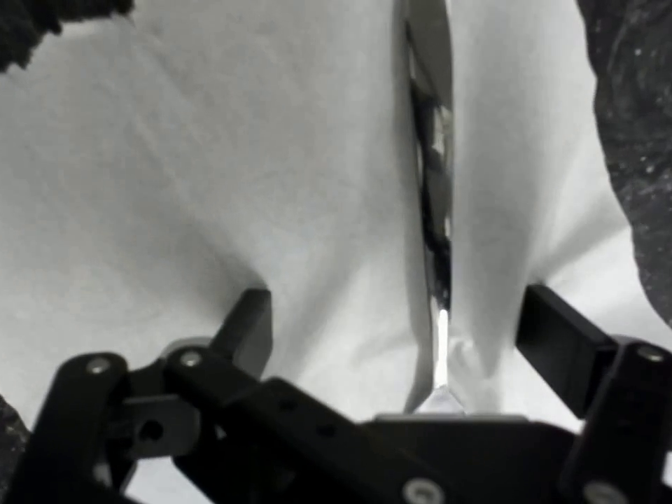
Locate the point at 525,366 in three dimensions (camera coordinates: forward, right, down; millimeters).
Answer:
(171, 61, 37)

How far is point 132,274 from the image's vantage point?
147 millimetres

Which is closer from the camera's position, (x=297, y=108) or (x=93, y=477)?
(x=93, y=477)

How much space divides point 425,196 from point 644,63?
68 millimetres

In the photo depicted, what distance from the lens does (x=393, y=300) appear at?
16.0 centimetres

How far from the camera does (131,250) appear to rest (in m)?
0.145

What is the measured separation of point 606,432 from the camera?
0.087 meters

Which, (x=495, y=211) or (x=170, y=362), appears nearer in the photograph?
(x=170, y=362)

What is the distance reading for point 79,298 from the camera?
147 millimetres

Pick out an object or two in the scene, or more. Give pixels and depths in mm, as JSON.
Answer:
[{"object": "dark veined counter", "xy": [671, 141], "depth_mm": 155}, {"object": "slim grey metal fork", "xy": [437, 211], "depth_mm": 152}, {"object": "white paper napkin", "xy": [125, 196], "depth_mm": 140}]

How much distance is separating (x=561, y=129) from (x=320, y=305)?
0.084 m

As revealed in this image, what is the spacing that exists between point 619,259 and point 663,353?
0.048 meters

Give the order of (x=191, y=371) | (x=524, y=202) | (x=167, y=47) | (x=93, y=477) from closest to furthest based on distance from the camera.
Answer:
1. (x=93, y=477)
2. (x=191, y=371)
3. (x=167, y=47)
4. (x=524, y=202)

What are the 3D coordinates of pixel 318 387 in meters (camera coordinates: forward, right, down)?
(0.166, -0.006, 0.044)

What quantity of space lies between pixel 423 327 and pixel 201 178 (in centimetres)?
8.2

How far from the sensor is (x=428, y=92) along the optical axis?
0.141m

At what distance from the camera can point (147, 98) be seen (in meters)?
0.133

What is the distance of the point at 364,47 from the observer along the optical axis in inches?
5.34
